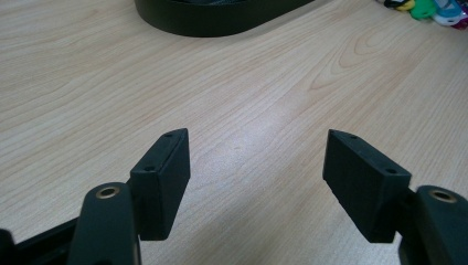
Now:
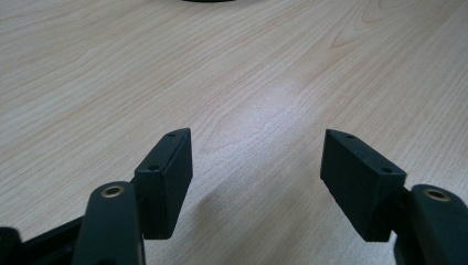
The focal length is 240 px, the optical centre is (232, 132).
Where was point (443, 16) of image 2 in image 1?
[409, 65]
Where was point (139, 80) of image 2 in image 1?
[122, 113]
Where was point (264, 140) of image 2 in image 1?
[241, 182]
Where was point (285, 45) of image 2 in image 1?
[266, 85]
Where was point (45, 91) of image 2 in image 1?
[24, 120]
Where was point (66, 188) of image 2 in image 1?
[35, 227]
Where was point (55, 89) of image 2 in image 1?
[34, 119]
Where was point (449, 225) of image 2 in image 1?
on the gripper
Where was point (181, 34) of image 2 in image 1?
[167, 68]
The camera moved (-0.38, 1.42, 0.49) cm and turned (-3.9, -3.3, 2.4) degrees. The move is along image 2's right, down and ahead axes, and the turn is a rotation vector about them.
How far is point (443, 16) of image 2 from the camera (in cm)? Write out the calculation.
Same point in image 1: (409, 65)
Lens distortion: small
Corrected for the turn = (409, 65) rotated by (3.9, 3.3, -2.4) degrees = (432, 35)
Shift in y = 35 - 16 = 19 px
Pixels from centre = 35 - 132 = -97 px
Depth = (focal length * move down - pixels from centre * move ahead) / shift = (240 * 1.42 - (-97) * 0.49) / 19 = (340.8 - (-47.53)) / 19 = 388.33 / 19 = 20.4 cm
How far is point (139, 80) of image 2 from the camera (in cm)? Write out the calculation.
Same point in image 1: (122, 113)
Lens distortion: small
Corrected for the turn = (122, 113) rotated by (3.9, 3.3, -2.4) degrees = (137, 101)
Shift in y = 101 - 80 = 21 px
Pixels from centre = 101 - 132 = -31 px
Depth = (focal length * move down - pixels from centre * move ahead) / shift = (240 * 1.42 - (-31) * 0.49) / 21 = (340.8 - (-15.19)) / 21 = 355.99 / 21 = 17.0 cm
